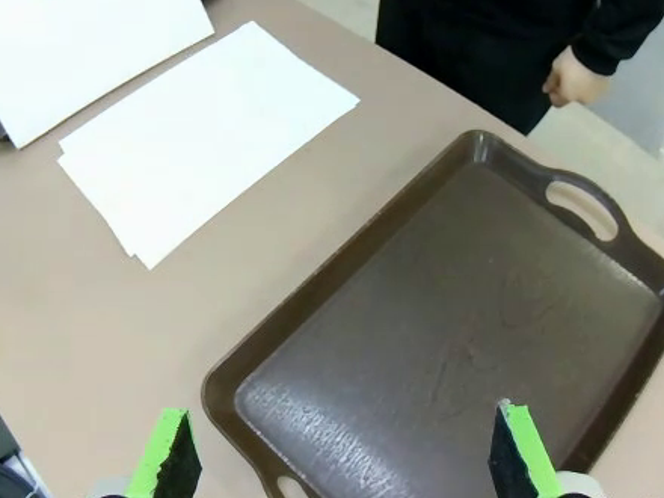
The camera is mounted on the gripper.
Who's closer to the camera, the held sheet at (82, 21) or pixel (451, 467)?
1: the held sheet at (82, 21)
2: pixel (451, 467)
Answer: 2
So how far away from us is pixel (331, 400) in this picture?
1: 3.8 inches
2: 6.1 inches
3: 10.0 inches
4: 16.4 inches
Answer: 4
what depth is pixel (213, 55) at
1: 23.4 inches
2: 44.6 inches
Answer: 1
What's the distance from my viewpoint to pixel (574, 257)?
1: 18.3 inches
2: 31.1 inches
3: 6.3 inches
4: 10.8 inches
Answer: 1
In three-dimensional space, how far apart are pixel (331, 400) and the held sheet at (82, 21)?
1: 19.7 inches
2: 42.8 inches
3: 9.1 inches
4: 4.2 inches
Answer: 1
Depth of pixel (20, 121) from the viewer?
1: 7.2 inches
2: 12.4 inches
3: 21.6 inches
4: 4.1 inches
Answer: 3
